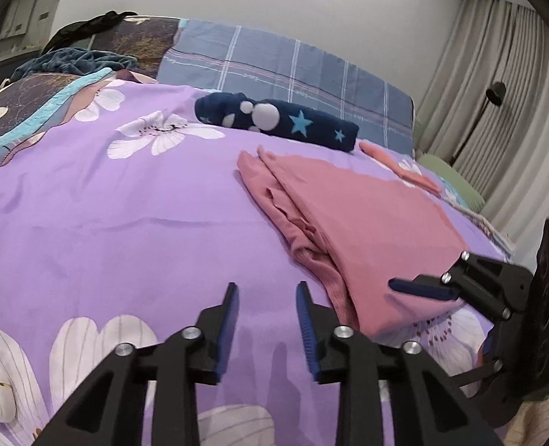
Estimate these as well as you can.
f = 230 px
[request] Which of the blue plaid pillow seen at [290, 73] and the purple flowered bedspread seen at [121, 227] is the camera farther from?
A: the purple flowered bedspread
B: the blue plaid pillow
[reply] B
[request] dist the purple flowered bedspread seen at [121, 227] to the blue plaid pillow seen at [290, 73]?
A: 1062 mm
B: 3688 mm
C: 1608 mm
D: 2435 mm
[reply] A
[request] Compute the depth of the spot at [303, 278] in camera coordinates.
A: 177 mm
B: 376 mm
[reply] A
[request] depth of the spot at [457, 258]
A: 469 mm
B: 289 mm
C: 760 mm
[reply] B
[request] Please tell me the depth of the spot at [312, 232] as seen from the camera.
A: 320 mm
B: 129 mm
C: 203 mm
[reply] C
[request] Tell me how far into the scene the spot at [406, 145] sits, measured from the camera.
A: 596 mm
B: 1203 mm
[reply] B
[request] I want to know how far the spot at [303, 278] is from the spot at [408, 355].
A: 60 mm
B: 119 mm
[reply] B
